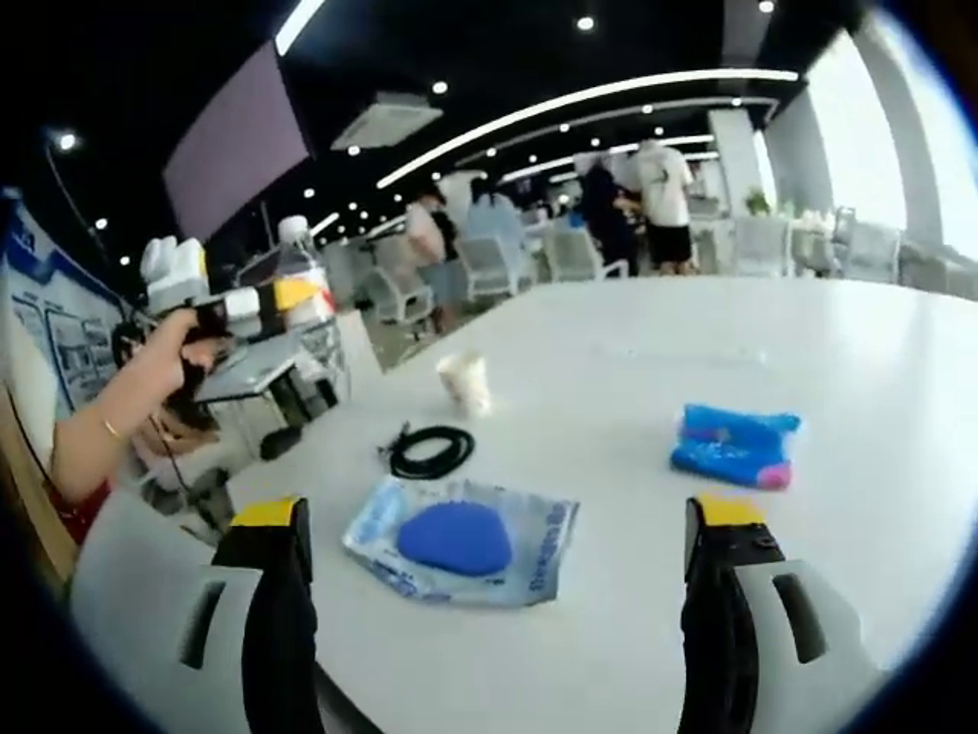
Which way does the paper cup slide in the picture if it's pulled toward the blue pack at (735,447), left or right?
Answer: right
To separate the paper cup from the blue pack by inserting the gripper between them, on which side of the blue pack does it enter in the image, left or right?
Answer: left
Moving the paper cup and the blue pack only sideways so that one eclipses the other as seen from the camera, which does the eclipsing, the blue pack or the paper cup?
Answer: the blue pack
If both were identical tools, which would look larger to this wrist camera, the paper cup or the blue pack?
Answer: the blue pack
